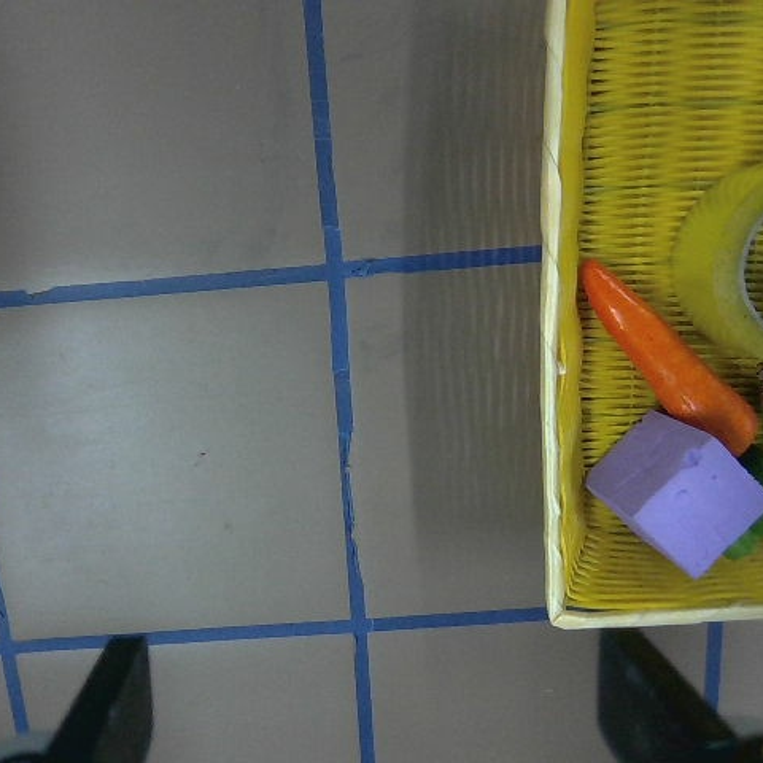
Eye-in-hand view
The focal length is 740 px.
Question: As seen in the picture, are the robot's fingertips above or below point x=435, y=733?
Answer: above

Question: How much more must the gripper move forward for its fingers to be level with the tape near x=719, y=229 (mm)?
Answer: 250 mm

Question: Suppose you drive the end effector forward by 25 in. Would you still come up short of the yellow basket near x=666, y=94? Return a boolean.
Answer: false

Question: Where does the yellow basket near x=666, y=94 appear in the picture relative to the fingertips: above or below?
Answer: above

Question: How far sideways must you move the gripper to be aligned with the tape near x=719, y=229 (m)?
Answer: right 0.203 m

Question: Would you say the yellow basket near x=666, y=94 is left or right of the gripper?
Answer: right

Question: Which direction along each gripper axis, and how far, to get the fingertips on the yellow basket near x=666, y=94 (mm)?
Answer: right 182 mm, then up 192 mm, then forward 274 mm

